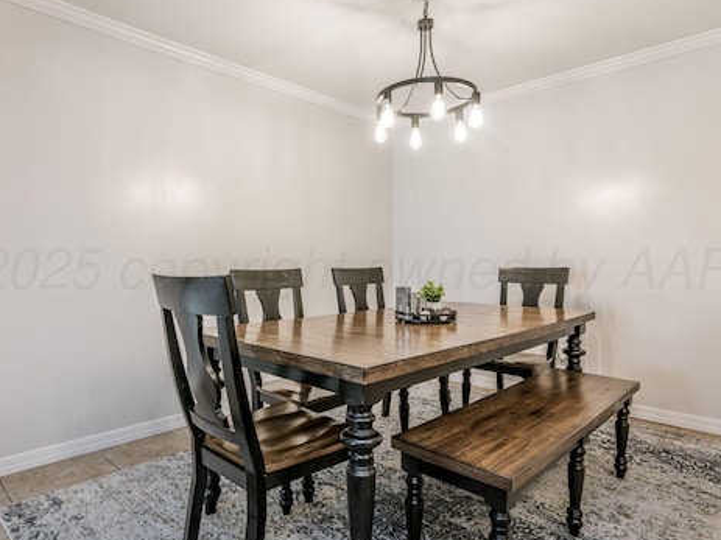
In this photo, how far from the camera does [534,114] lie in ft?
12.6

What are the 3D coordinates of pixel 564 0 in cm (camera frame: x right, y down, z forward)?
(111, -148, 259)

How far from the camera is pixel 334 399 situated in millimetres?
2243

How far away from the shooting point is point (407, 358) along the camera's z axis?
1420mm

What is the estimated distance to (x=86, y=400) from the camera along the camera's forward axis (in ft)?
8.40

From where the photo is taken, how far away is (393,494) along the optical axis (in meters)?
2.14

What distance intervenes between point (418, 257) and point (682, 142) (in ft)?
7.30

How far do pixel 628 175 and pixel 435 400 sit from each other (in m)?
2.17

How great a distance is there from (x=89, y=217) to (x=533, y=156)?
10.8 feet

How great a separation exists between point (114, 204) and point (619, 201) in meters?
3.43

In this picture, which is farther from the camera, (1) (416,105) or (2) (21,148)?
(1) (416,105)

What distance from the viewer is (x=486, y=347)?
1753 millimetres

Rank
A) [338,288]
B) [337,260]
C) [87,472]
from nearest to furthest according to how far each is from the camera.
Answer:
[87,472]
[338,288]
[337,260]

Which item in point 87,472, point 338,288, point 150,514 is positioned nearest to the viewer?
point 150,514

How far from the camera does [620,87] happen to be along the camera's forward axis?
11.2 ft

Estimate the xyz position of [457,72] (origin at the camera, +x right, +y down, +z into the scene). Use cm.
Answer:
(73, -151, 356)

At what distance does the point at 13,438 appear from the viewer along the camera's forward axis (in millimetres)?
2297

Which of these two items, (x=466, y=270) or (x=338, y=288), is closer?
(x=338, y=288)

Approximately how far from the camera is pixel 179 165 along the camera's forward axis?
2981 millimetres

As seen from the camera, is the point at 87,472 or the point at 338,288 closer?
the point at 87,472

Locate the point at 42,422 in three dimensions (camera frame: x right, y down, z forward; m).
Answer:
(-1.73, 0.83, 2.40)

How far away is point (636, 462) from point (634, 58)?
2.66 m

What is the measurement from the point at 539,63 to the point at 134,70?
2.78m
